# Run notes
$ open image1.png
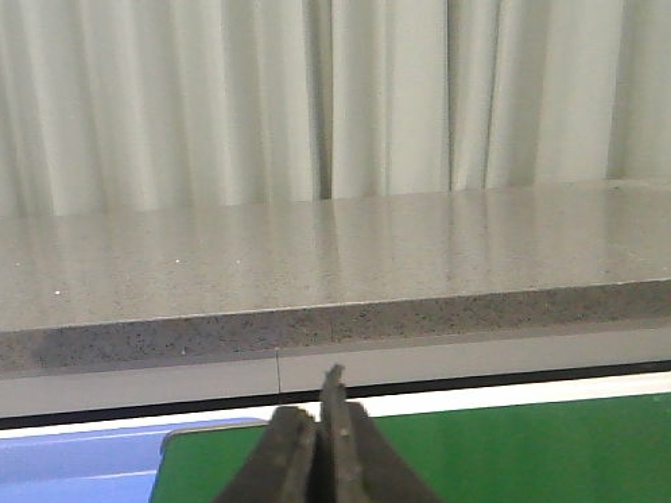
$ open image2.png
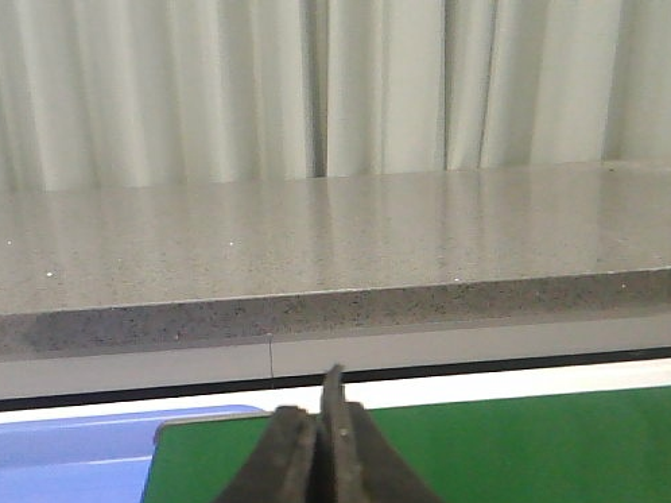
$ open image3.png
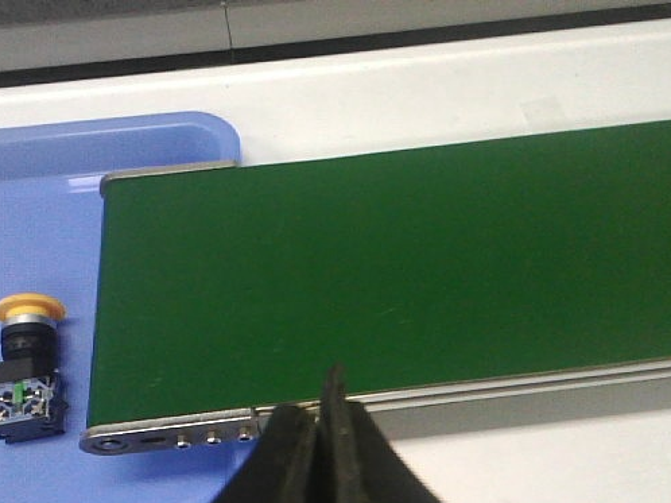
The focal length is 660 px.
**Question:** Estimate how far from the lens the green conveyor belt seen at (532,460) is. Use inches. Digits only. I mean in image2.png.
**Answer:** 15.2

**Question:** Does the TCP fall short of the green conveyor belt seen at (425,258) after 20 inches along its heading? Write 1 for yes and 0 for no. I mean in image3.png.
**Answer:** 0

